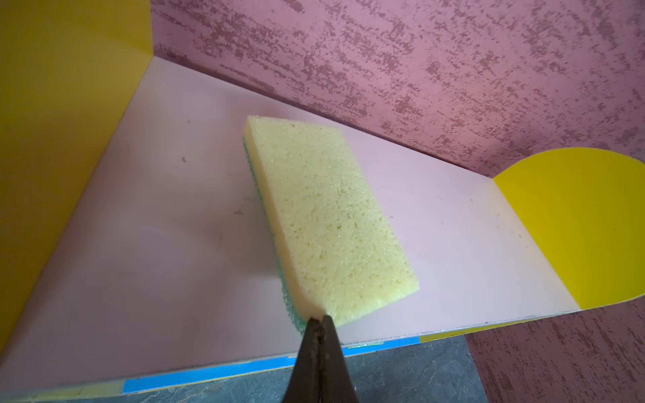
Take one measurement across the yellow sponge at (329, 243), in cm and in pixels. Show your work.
Real size ≈ 11.7 cm
Edges: (272, 118), (362, 316)
Size in the image = √((362 - 272)² + (316 - 118)²) = 217 px
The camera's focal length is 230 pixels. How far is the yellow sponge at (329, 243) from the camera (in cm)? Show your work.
Depth = focal length · real size / size in the image = 230 · 11.7 / 217 = 12.4 cm
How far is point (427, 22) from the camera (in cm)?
23.9
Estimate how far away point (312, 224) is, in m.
0.114
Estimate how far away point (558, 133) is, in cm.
38.6
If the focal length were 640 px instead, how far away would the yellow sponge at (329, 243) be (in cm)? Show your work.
Depth = focal length · real size / size in the image = 640 · 11.7 / 217 = 34.5 cm
